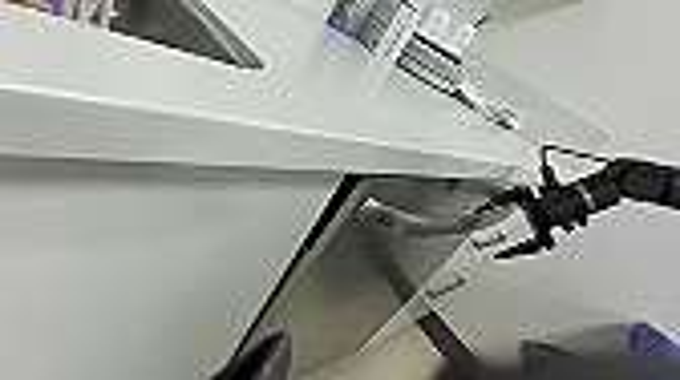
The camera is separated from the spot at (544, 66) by one thousand two hundred seventy-eight millimetres.
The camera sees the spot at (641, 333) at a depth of one thousand forty-four millimetres.
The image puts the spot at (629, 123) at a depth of one thousand one hundred forty-six millimetres.
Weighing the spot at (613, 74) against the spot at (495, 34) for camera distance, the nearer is the spot at (613, 74).
